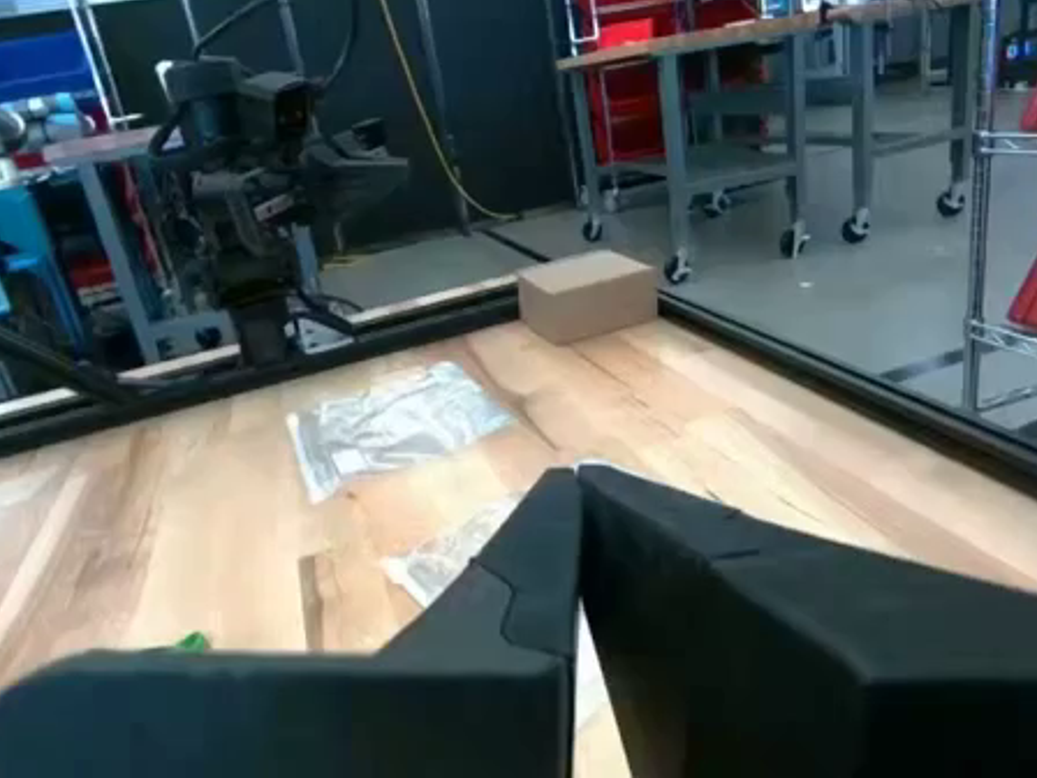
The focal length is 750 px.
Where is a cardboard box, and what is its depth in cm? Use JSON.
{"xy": [589, 295], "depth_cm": 68.9}
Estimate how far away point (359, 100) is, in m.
4.50
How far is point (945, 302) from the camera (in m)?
2.56
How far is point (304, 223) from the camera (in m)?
0.57
